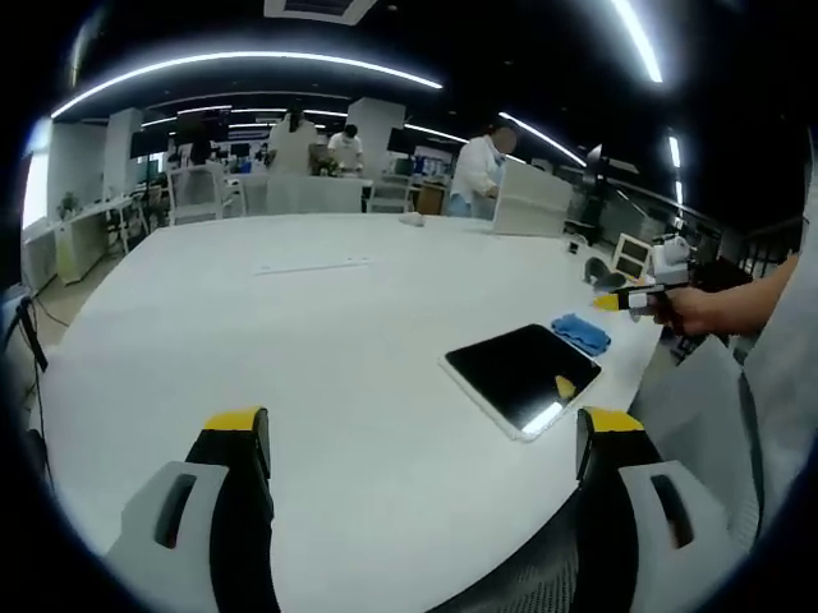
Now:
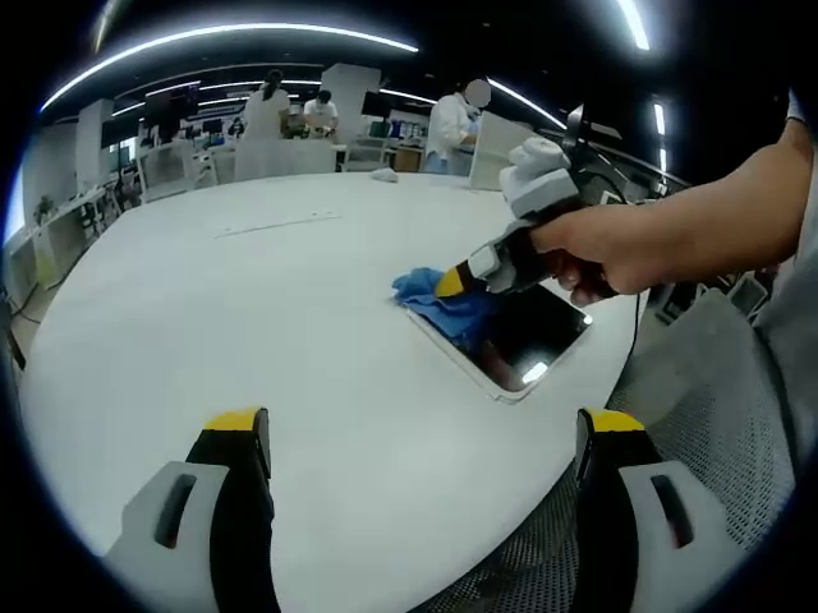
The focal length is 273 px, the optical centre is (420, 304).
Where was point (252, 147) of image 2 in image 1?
[283, 182]
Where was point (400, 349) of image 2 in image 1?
[432, 393]
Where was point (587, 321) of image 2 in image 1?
[598, 367]
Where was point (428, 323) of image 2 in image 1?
[456, 371]
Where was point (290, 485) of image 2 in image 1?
[337, 504]
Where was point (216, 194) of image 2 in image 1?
[246, 227]
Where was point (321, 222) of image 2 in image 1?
[355, 267]
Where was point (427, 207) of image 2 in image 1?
[453, 254]
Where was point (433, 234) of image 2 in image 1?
[460, 283]
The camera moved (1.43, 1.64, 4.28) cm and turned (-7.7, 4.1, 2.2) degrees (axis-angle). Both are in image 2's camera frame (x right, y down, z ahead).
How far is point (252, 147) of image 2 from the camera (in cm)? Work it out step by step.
In image 1: (283, 182)
Lens distortion: too large to triangulate
Depth by eye ≈ 84.9 cm
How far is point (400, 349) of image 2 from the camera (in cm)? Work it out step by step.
In image 1: (432, 393)
Lens distortion: small
Without the rotation = (432, 393) rotated by (7.7, -4.1, -2.2) degrees = (415, 354)
Shift in x = 415 − 400 = 15 px
Pixels from centre = 415 − 420 = -5 px
Depth = (focal length × move right − pixels from centre × move ahead) / shift = (273 × 1.43 − (-5) × 4.28) / 15 = (390.39 − (-21.4)) / 15 = 411.79 / 15 = 27.5 cm
